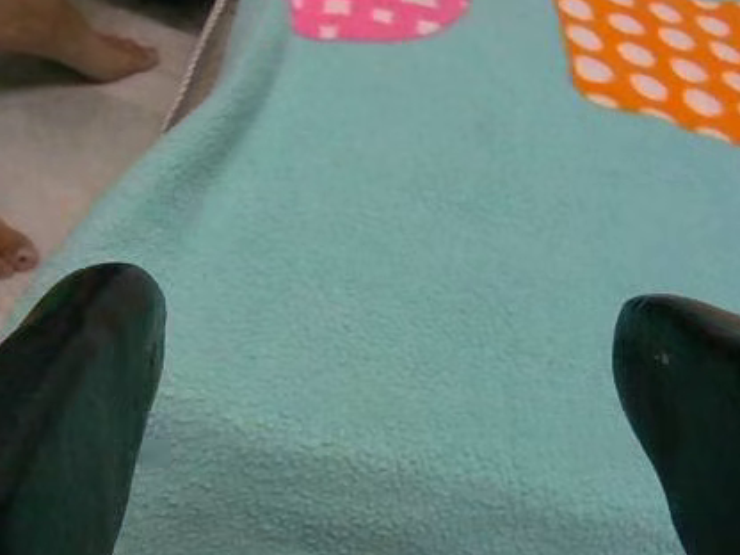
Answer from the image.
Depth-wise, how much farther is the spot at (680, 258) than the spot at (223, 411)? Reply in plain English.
7.8 cm more distance.
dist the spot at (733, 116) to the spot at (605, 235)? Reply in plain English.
Around 12.7 cm, point to point.
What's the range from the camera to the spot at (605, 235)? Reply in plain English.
The camera is 27.1 cm from the spot at (605, 235).
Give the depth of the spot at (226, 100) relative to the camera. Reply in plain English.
The camera is 25.6 cm from the spot at (226, 100).
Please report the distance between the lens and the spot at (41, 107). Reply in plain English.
I'd estimate 83.0 cm.
